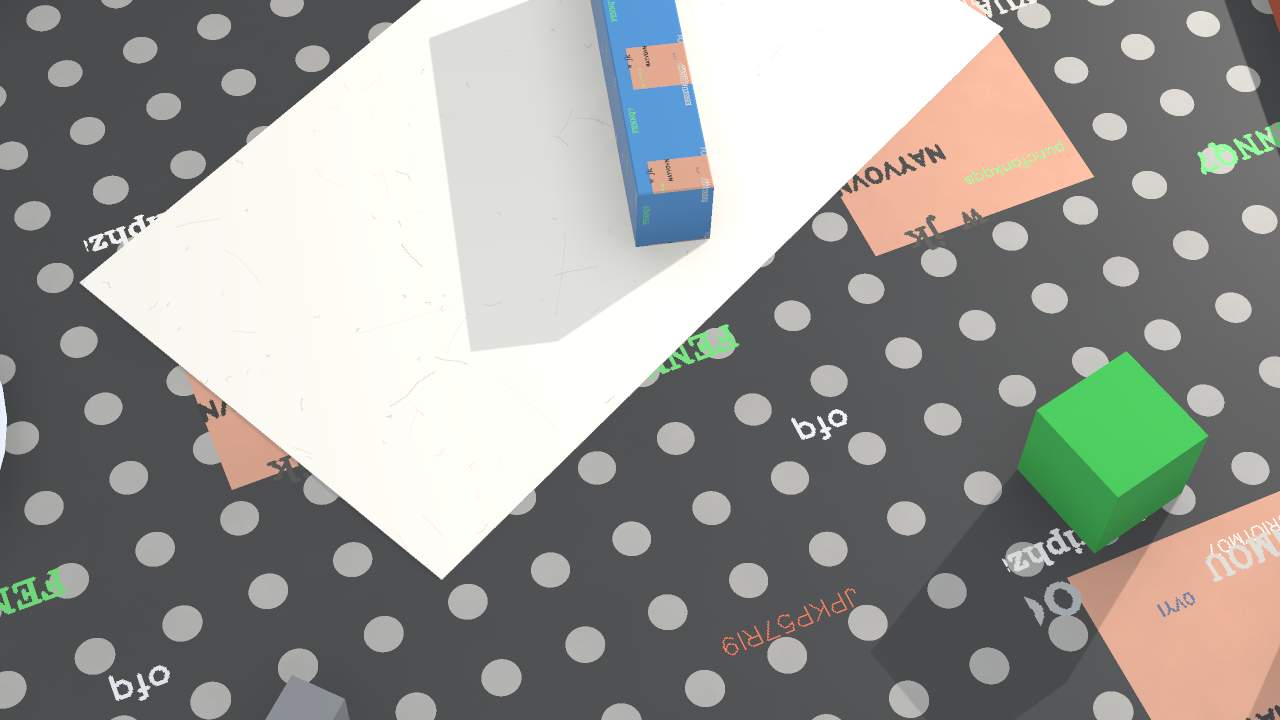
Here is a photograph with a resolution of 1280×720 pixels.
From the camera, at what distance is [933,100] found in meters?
1.207

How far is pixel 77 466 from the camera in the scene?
42.56 inches

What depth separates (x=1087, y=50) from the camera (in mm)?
1227

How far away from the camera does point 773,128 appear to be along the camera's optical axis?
1.194m

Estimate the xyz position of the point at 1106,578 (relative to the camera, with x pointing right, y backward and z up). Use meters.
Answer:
(0.217, -1.061, -0.102)

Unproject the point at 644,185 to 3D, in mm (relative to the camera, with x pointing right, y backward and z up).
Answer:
(2, -1117, 86)

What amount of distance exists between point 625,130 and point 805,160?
106 mm

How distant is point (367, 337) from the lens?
3.680ft

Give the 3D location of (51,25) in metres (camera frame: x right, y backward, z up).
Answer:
(-0.316, -1.222, 0.180)

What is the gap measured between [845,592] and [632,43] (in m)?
0.307

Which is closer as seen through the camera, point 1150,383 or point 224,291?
point 1150,383

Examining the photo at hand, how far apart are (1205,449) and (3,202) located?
61.3 centimetres

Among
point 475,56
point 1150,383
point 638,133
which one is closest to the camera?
point 1150,383

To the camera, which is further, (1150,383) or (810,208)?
(810,208)

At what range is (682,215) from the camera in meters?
1.135

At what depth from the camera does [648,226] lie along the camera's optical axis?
3.734 feet

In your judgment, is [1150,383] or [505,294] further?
[505,294]

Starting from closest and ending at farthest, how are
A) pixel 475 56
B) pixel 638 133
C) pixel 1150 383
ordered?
pixel 1150 383 → pixel 638 133 → pixel 475 56

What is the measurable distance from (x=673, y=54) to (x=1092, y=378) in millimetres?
275

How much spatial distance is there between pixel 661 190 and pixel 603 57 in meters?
0.119

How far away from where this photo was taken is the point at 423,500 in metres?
1.075

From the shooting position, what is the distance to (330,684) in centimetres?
102.5

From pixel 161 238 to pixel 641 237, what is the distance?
0.243 metres
